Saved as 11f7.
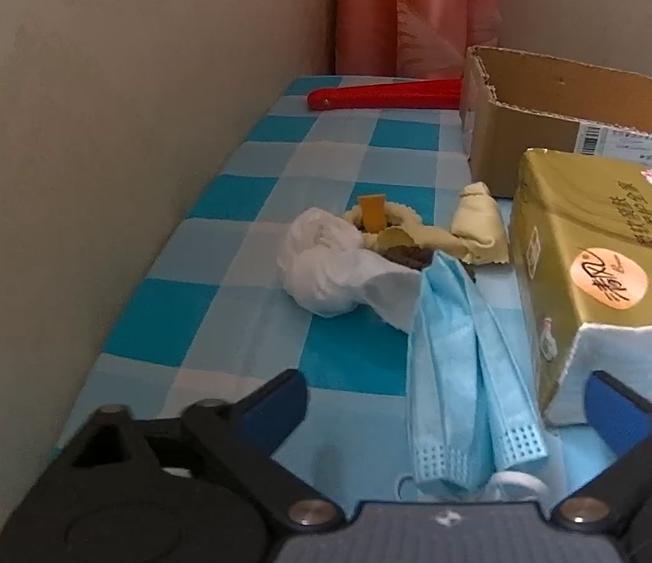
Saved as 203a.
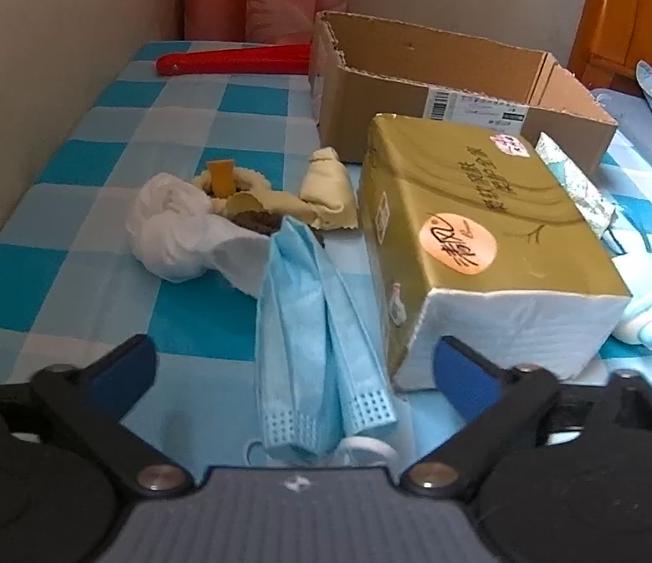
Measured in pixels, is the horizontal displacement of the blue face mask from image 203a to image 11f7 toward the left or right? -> right
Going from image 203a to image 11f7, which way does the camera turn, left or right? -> left
